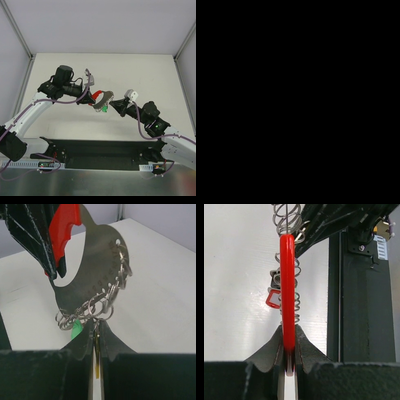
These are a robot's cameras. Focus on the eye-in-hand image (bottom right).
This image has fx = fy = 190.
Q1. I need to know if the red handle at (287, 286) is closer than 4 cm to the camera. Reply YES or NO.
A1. NO

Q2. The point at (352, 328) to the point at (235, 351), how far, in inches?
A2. 10.0 in

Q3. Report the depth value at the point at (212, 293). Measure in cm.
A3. 36.0 cm

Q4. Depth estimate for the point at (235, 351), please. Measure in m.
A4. 0.340 m

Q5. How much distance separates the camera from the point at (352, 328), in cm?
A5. 41.7 cm

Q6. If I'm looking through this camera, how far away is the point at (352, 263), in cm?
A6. 46.9 cm

